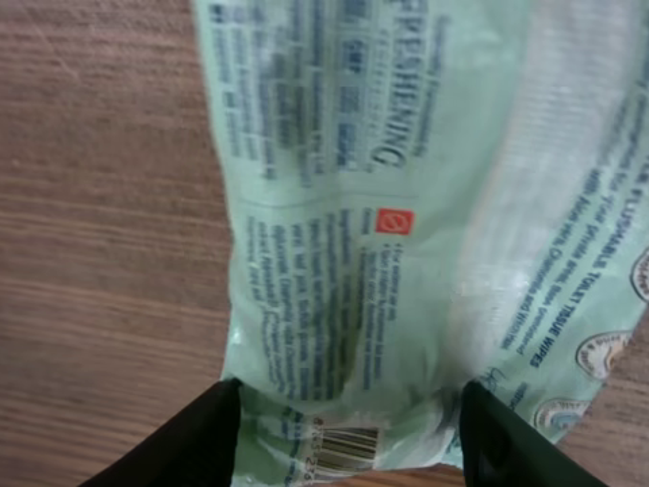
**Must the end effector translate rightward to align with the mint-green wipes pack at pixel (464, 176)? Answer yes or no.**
yes

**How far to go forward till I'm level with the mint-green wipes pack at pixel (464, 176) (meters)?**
0.008m

